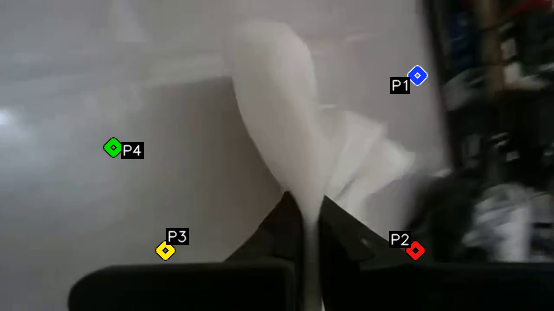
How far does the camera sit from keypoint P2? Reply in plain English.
Somewhere near 0.351 meters.
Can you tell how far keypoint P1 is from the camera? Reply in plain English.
0.438 meters, roughly.
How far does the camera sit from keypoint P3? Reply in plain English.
About 0.135 meters from the camera.
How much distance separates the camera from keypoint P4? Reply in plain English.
Approximately 0.122 meters.
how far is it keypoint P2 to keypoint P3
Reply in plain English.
Somewhere around 0.321 meters.
